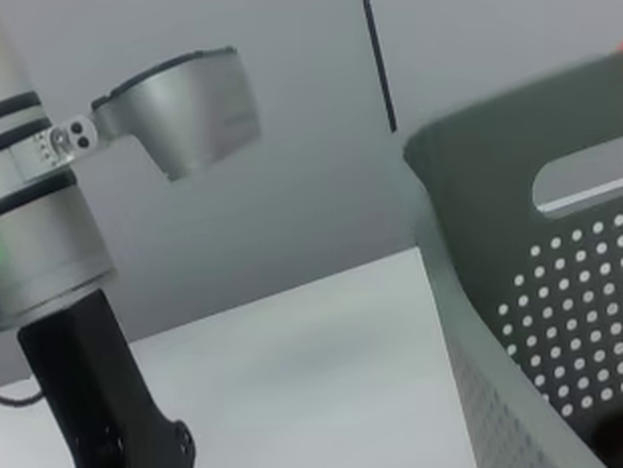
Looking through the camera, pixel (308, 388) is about 709 mm away.
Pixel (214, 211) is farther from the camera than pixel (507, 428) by 497 mm.
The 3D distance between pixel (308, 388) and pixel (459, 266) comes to 200 mm.
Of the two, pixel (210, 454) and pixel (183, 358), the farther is pixel (183, 358).
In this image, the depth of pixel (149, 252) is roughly 919 mm.
